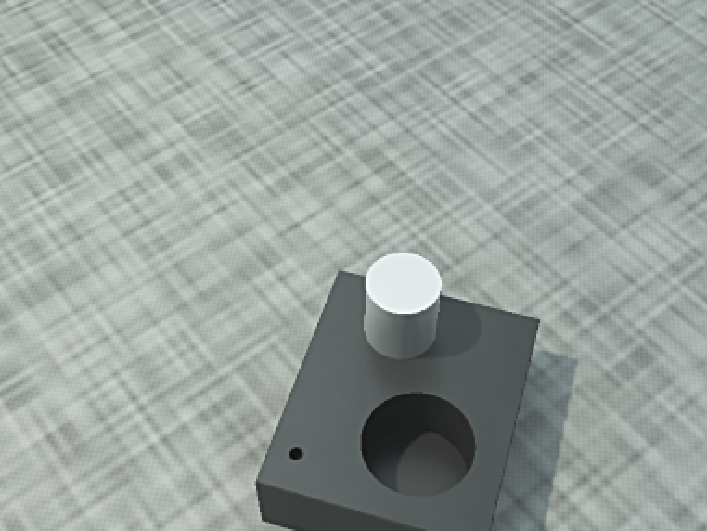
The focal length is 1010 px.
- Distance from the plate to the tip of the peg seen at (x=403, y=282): 2.9 cm
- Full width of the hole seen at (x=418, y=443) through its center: 4.0 cm
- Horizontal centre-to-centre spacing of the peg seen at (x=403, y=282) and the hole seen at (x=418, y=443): 4.8 cm
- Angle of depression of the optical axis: 53 deg
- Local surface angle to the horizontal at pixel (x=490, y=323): 0 deg
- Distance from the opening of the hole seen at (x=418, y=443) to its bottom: 2.7 cm
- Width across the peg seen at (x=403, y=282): 2.7 cm
